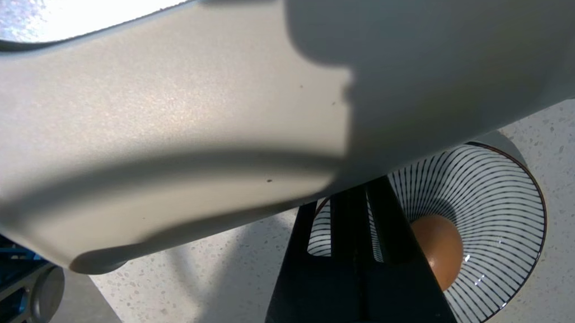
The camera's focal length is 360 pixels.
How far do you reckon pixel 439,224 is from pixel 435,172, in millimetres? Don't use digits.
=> Thirty-five millimetres
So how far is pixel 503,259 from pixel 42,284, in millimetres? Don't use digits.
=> Six hundred eighty-one millimetres
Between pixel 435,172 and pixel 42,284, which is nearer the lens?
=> Pixel 435,172
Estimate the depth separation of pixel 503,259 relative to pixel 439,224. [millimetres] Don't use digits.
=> Thirty-five millimetres
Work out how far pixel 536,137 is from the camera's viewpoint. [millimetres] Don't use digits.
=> Two hundred forty-four millimetres
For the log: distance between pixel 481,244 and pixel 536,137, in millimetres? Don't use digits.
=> Eighty-eight millimetres
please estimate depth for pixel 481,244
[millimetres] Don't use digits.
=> Two hundred sixty-five millimetres
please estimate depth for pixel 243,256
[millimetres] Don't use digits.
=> Two hundred sixty-six millimetres
